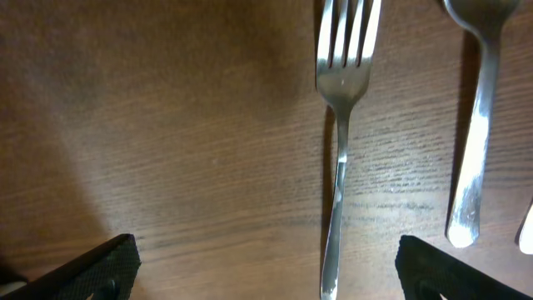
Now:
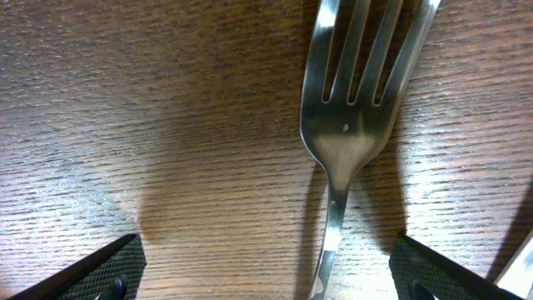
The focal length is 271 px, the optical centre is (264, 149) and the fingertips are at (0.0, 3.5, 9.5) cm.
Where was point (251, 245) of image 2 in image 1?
[290, 175]
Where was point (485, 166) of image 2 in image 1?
[428, 100]
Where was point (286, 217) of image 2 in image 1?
[312, 150]
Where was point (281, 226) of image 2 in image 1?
[310, 157]
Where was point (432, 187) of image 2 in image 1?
[400, 118]
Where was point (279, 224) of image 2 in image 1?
[308, 156]
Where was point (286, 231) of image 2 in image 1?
[313, 161]
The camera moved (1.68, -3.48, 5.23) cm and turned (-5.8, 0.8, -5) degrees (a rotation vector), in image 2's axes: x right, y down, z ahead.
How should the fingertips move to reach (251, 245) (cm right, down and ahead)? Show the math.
Same point in image 1: (290, 175)
Lens distortion: small
Without the rotation = (290, 175) rotated by (5.8, -0.8, 5) degrees = (285, 149)
Parallax in y = 149 − 245 = -96 px
Pixels from centre = 149 − 149 = 0 px
Depth = (focal length × move down − pixels from centre × move ahead) ÷ parallax = (271 × (-3.48) − 0 × 5.23) ÷ (-96) = (-943.08 − 0) ÷ (-96) = -943.08 ÷ (-96) = 9.8 cm
Right of the camera = (x − centre x) × depth ÷ focal length = (251 − 264) × 9.8 ÷ 271 = -0.5 cm
Down from the camera = (y − centre y) × depth ÷ focal length = (245 − 149) × 9.8 ÷ 271 = 3.5 cm
Offset = (right, down, depth) − fingertips = (-0.5, 3.5, 9.8) − (0.0, 3.5, 9.5) = (-0.5, 0.0, 0.3) cm
Between the fingers? yes
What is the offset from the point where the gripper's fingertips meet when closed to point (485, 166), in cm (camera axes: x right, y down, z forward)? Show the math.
Same point in image 1: (428, 100)
Lens distortion: small
Without the rotation = (428, 100) rotated by (5.8, -0.8, 5) degrees = (431, 86)
Parallax in y = 86 − 166 = -80 px
Pixels from centre = 86 − 149 = -63 px
Depth = (focal length × move down − pixels from centre × move ahead) ÷ parallax = (271 × (-3.48) − (-63) × 5.23) ÷ (-80) = (-943.08 − (-329.49)) ÷ (-80) = -613.59 ÷ (-80) = 7.7 cm
Right of the camera = (x − centre x) × depth ÷ focal length = (485 − 264) × 7.7 ÷ 271 = 6.3 cm
Down from the camera = (y − centre y) × depth ÷ focal length = (166 − 149) × 7.7 ÷ 271 = 0.5 cm
Offset = (right, down, depth) − fingertips = (6.3, 0.5, 7.7) − (0.0, 3.5, 9.5) = (6.3, -3.0, -1.8) cm
Between the fingers? no
